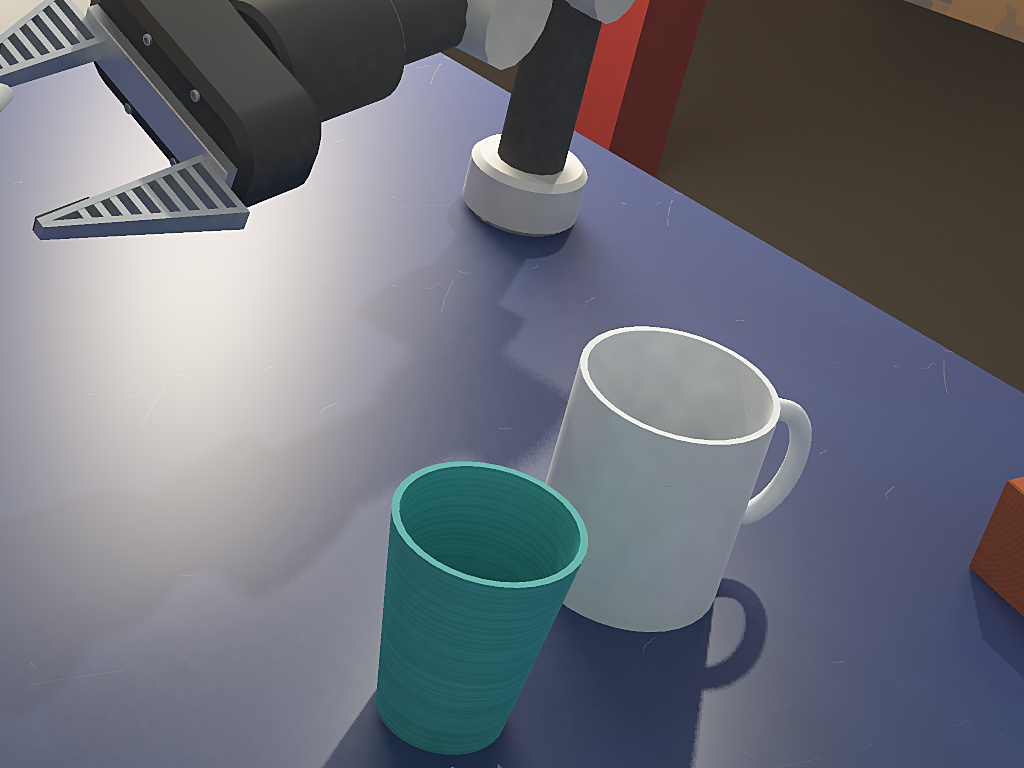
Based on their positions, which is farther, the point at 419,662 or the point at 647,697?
the point at 647,697

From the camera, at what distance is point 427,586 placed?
706 mm

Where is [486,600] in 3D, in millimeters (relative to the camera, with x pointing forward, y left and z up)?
(701, 9, -79)

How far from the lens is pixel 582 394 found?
81.6 cm

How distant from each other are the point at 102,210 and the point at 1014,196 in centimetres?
234.0

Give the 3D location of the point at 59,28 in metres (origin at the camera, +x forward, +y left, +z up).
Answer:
(0.817, 0.192, 0.151)

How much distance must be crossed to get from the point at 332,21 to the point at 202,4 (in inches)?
2.22

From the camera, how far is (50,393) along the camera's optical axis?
2.946 ft

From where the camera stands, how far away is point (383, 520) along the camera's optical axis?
87.3 cm

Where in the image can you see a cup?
[463,621]

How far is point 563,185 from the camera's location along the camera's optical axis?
111.8 cm

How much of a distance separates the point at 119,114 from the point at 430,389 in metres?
0.306

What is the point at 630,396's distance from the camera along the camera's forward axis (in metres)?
0.880

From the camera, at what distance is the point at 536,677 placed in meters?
0.806

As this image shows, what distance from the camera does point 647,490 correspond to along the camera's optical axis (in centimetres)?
80.6

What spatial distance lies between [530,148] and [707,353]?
285mm

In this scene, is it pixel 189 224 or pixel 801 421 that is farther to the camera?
pixel 801 421
